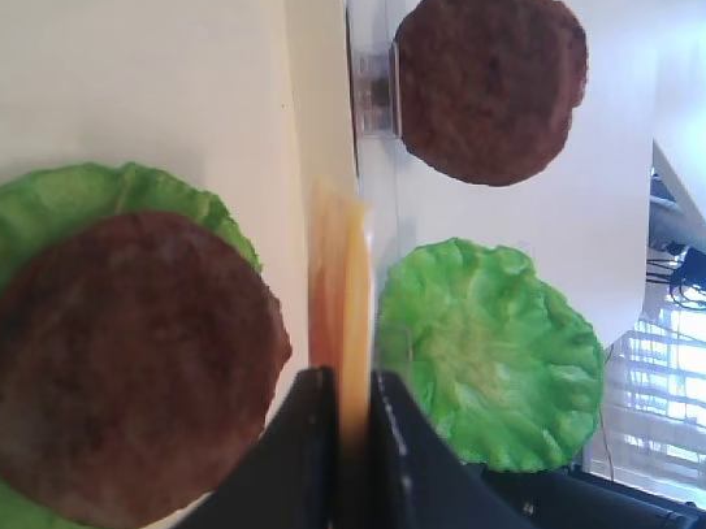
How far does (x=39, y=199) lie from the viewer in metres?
0.171

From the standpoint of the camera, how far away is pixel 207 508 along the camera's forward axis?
0.074 metres

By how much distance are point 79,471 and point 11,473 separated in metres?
0.016

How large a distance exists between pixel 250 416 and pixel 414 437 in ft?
0.410

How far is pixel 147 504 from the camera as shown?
0.184m

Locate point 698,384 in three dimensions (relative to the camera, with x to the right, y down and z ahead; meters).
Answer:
(1.414, 0.488, 2.662)

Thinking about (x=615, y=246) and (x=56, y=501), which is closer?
(x=56, y=501)

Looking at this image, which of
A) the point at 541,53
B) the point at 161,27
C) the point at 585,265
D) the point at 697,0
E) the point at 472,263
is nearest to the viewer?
the point at 161,27

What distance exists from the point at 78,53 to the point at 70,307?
83 mm

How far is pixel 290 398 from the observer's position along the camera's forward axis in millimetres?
104

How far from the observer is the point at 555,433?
0.977ft

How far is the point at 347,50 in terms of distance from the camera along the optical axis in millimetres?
253

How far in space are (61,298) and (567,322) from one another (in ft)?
0.677

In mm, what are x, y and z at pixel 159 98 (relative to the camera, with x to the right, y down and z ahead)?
(-66, -57, 215)

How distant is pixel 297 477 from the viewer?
8.1 centimetres

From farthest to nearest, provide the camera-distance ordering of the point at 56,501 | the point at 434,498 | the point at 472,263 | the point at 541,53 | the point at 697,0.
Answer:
1. the point at 697,0
2. the point at 472,263
3. the point at 541,53
4. the point at 56,501
5. the point at 434,498

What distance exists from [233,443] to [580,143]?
38.0 centimetres

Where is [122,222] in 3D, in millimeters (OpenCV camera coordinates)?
(-62, -11, 171)

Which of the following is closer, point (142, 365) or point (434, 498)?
point (434, 498)

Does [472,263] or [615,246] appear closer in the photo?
[472,263]

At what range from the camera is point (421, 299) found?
12.45 inches

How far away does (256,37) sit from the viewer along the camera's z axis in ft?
0.791
